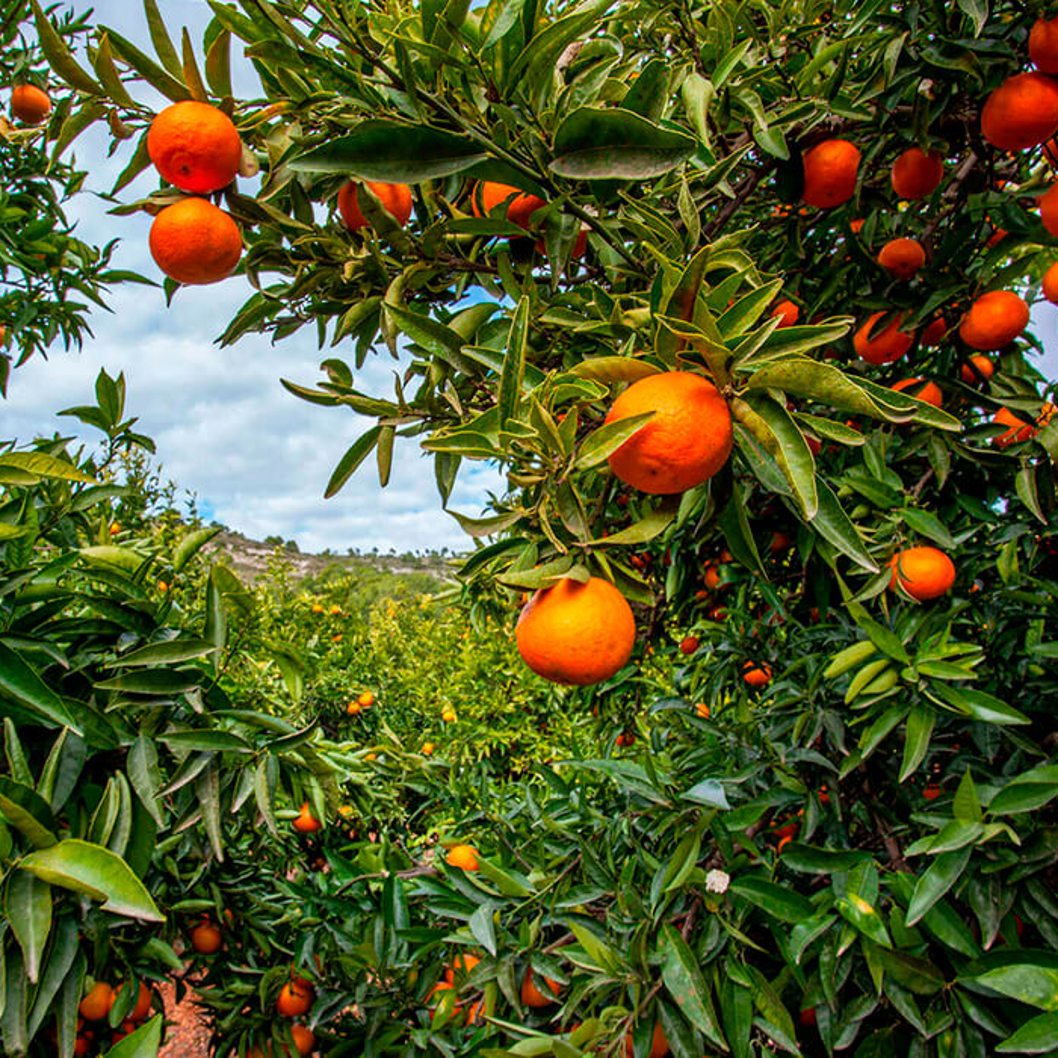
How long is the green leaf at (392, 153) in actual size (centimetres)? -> 9.4
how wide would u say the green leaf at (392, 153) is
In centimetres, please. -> 2.9
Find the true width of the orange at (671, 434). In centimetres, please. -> 6.1
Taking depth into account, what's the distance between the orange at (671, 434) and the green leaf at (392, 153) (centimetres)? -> 18.7
